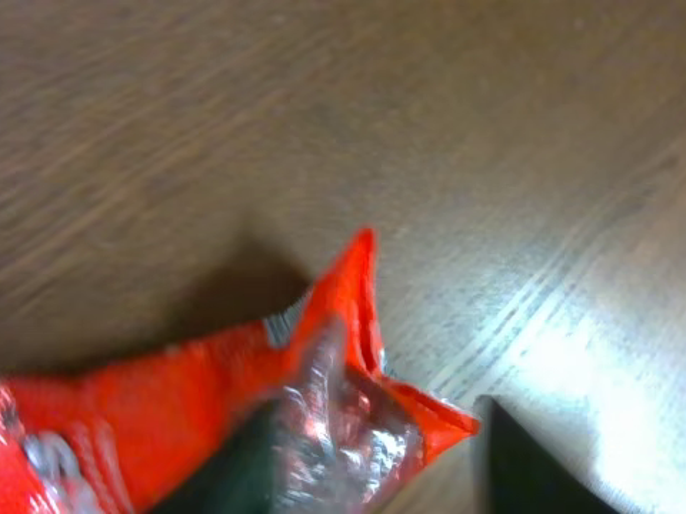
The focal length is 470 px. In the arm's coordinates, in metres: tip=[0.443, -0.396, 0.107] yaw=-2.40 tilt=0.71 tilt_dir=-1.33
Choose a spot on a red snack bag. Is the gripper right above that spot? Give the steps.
Red snack bag: pixel (110, 434)
Spot straight below the gripper: (308, 387)
Error right in the image ≈ -0.055 m
Error up in the image ≈ -0.013 m
Image right, in the arm's axes = (cos(yaw), sin(yaw)) = (cos(-2.40), sin(-2.40)) = (-0.737, -0.675)
Image up, in the arm's axes = (-sin(yaw), cos(yaw)) = (0.675, -0.737)
Move = error right × image right + error up × image up = -0.055 × (-0.737, -0.675) + (-0.013) × (0.675, -0.737) = (0.032, 0.047) m
Goal = tip + move = (0.443, -0.396) + (0.032, 0.047) = (0.475, -0.349) m
Length of the move = √(0.032² + 0.047²) = 0.057 m
Lined up (within 0.02 m)? 0.057 ≥ 0.02, so no
